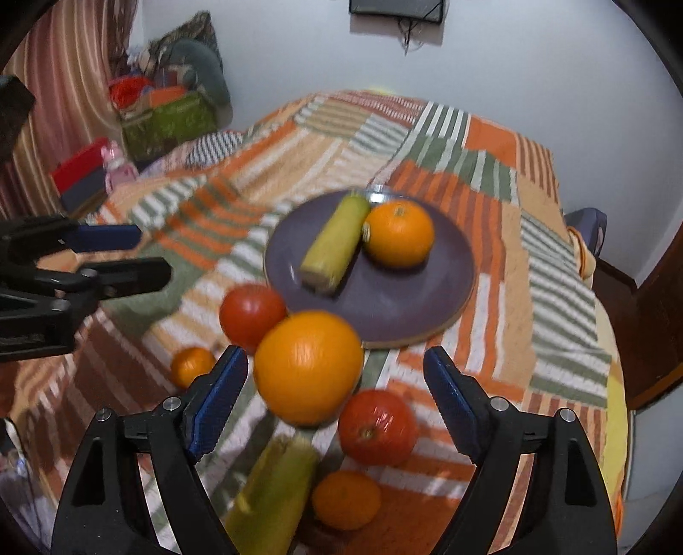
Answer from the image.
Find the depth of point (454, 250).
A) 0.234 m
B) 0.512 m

A

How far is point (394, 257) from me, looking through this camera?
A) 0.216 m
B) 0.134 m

A

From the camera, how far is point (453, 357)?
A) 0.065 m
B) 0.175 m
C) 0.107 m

B

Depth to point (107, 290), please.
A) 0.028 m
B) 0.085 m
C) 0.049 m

B

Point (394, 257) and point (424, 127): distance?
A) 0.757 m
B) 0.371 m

B

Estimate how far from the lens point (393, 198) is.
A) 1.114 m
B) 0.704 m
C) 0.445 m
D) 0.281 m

D

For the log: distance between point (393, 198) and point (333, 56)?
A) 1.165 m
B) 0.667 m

A

